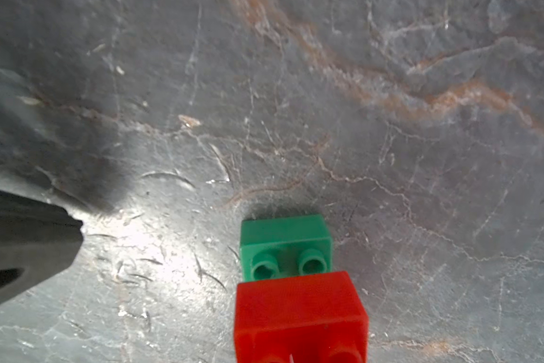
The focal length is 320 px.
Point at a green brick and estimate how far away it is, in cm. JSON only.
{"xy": [288, 246], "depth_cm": 10.8}
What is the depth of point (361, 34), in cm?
10.1
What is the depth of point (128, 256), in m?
0.120
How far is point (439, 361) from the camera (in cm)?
16.5
